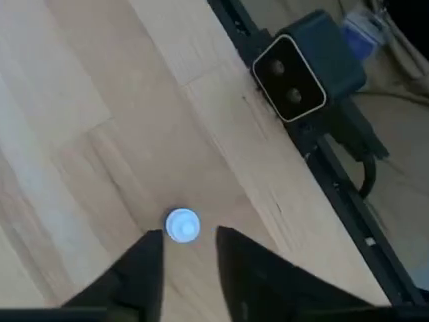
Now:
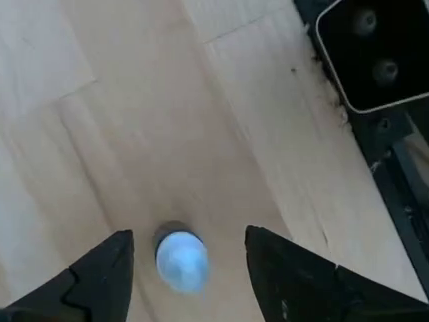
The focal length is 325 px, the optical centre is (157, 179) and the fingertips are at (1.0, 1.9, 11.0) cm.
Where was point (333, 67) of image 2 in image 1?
[267, 94]
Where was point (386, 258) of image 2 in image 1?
[324, 220]
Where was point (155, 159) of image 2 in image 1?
[158, 168]
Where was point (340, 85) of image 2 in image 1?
[274, 105]
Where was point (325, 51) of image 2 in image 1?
[261, 84]
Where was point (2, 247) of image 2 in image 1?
[58, 236]
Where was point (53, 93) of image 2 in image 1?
[83, 127]
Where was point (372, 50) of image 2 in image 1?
[286, 82]
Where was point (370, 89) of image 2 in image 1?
[291, 106]
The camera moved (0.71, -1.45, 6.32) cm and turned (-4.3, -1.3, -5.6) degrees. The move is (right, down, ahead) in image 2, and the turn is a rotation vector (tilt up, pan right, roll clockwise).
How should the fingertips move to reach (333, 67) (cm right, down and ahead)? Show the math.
In image 1: (267, 94)
Lens distortion: small
Without the rotation = (267, 94) rotated by (4.3, 1.3, 5.6) degrees = (287, 79)
Disparity in x = 287 - 333 = -46 px
Pixels from centre = 287 - 157 = 130 px
Depth = (focal length * move right - pixels from centre * move ahead) / disparity = (325 * 0.71 - 130 * 6.32) / (-46) = (230.75 - 821.6) / (-46) = -590.85 / (-46) = 12.8 cm
Right of the camera = (x - centre x) * depth / focal length = (333 - 157) * 12.8 / 325 = 6.9 cm
Down from the camera = (y - centre y) * depth / focal length = (67 - 179) * 12.8 / 325 = -4.4 cm
From the fingertips = (right, down, depth) - fingertips = (6.9, -4.4, 12.8) - (1.0, 1.9, 11.0) = (5.9, -6.3, 1.8) cm
Between the fingers? no
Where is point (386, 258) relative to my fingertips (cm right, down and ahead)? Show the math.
In image 1: (324, 220)
Lens distortion: small
Without the rotation = (324, 220) rotated by (4.3, 1.3, 5.6) degrees = (328, 212)
Disparity in x = 328 - 386 = -58 px
Pixels from centre = 328 - 157 = 171 px
Depth = (focal length * move right - pixels from centre * move ahead) / disparity = (325 * 0.71 - 171 * 6.32) / (-58) = (230.75 - 1080.72) / (-58) = -849.97 / (-58) = 14.7 cm
Right of the camera = (x - centre x) * depth / focal length = (386 - 157) * 14.7 / 325 = 10.4 cm
Down from the camera = (y - centre y) * depth / focal length = (258 - 179) * 14.7 / 325 = 3.6 cm
From the fingertips = (right, down, depth) - fingertips = (10.4, 3.6, 14.7) - (1.0, 1.9, 11.0) = (9.4, 1.7, 3.7) cm
Between the fingers? no
